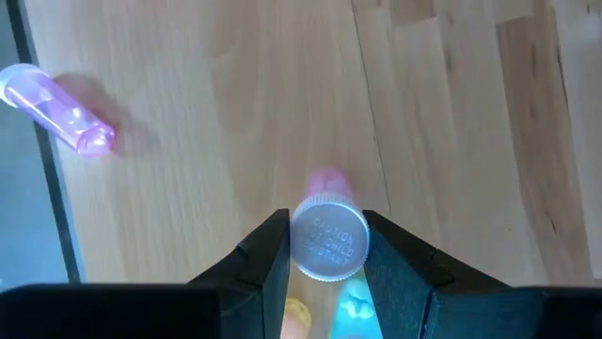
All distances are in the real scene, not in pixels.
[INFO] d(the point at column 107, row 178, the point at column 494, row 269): 0.22 m
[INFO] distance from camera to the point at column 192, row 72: 0.17 m
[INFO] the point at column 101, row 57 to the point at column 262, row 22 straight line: 0.10 m
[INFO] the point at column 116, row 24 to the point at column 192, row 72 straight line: 0.06 m
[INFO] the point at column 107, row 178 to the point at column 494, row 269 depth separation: 0.04 m
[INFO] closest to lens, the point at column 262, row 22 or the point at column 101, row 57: the point at column 262, row 22
